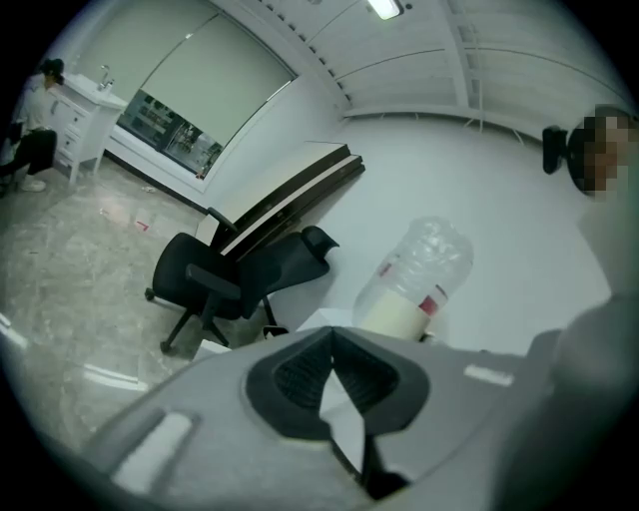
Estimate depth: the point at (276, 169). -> Approximately 141.2 cm.
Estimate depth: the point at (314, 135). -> Approximately 191.6 cm.
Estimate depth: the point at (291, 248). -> Approximately 102.0 cm.
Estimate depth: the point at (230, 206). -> Approximately 134.2 cm.
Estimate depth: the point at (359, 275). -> Approximately 96.0 cm.
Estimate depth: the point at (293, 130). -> Approximately 175.5 cm.
